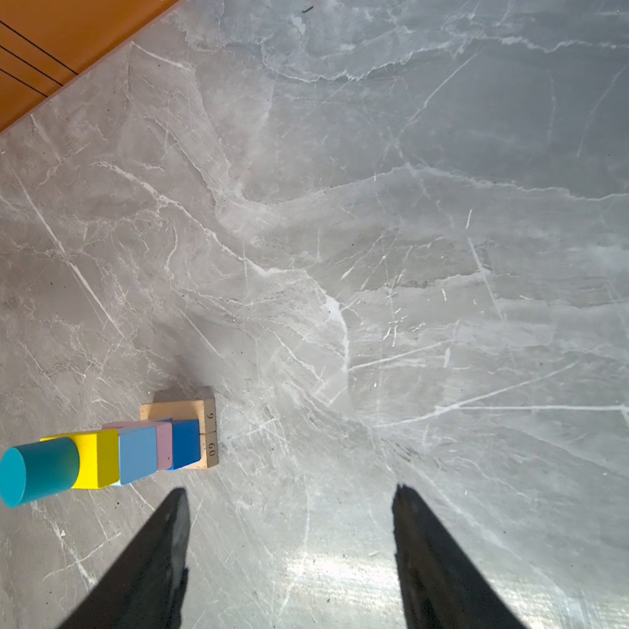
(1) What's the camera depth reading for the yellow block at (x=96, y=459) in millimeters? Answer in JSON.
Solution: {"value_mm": 220}
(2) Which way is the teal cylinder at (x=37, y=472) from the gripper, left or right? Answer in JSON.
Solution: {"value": "left"}
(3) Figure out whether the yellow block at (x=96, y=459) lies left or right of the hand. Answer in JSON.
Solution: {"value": "left"}
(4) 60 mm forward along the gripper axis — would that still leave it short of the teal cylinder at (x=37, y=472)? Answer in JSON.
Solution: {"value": true}
